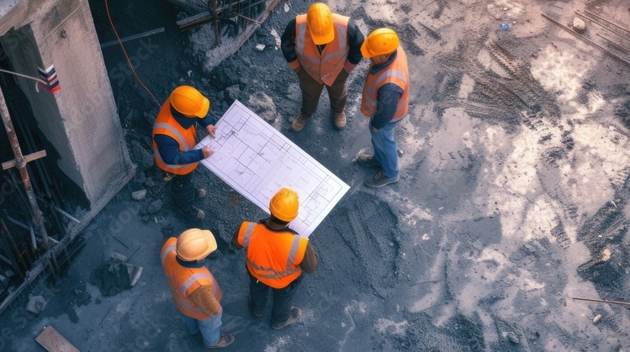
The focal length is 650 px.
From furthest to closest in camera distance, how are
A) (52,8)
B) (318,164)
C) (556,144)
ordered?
1. (556,144)
2. (318,164)
3. (52,8)

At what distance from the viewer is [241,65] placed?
9.52m

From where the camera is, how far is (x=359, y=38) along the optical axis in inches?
304

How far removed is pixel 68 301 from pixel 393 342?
13.0 ft

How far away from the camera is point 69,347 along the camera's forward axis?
762 centimetres

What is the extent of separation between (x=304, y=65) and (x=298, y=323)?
3.17 m

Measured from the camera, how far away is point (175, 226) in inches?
332

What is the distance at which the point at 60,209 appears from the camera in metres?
8.21

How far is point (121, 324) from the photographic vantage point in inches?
309

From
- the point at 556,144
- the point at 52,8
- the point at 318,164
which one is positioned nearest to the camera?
the point at 52,8

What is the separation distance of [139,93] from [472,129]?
4688 millimetres

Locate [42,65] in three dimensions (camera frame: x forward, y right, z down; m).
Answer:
(6.61, -2.73, -1.10)

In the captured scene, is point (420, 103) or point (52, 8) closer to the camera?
point (52, 8)

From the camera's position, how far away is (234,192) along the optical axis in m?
8.70

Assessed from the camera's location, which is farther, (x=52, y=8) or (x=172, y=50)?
(x=172, y=50)

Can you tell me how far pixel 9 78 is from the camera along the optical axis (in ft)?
27.1

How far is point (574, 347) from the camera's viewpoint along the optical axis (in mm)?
7839

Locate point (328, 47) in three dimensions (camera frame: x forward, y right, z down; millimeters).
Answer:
(7701, 160, -1516)

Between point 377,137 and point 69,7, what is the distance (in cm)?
382

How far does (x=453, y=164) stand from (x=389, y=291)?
2.11m

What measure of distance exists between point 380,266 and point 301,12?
4390 mm

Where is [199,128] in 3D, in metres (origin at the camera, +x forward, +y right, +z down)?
(8.77, -1.54, -0.64)

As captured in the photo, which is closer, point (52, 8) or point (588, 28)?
point (52, 8)
